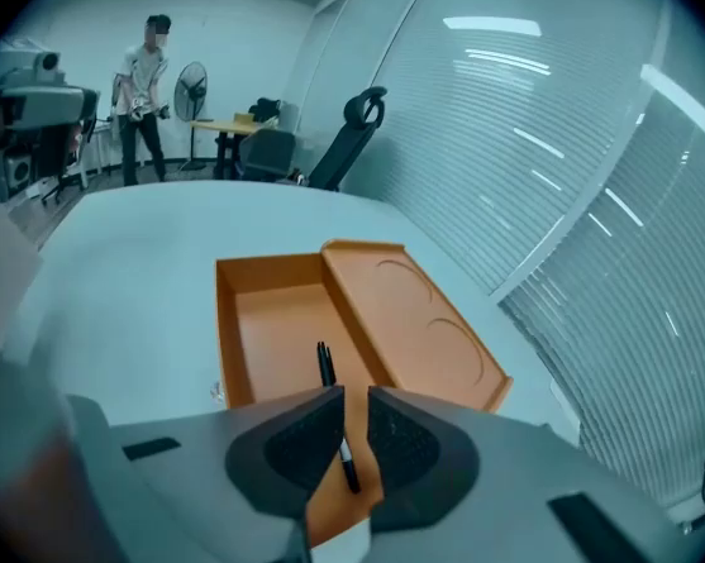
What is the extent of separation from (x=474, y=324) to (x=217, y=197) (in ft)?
2.08

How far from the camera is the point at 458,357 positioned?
18.7cm

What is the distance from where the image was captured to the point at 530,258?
16.12 inches

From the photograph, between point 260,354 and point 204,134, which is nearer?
point 260,354

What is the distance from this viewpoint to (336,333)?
22.4cm

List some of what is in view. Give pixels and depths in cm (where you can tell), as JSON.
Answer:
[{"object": "pen", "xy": [327, 363], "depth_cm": 18.5}, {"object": "tray", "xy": [227, 329]}, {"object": "person", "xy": [143, 71]}]

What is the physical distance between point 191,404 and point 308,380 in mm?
112

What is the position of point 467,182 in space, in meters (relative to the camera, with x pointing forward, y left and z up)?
(0.541, -0.381, 0.332)

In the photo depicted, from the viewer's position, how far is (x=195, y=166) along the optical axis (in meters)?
1.49

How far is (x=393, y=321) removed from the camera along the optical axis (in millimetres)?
193

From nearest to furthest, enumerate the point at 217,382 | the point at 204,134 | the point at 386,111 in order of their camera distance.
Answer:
the point at 217,382
the point at 386,111
the point at 204,134

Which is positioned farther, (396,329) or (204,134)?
(204,134)

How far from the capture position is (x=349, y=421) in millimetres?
158

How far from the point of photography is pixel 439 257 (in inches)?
22.89

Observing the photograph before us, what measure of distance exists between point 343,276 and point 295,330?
8.3 cm

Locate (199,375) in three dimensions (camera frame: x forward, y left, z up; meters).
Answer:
(0.140, 0.145, -0.087)

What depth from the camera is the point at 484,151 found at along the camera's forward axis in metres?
0.47

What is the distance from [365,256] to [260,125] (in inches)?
68.75
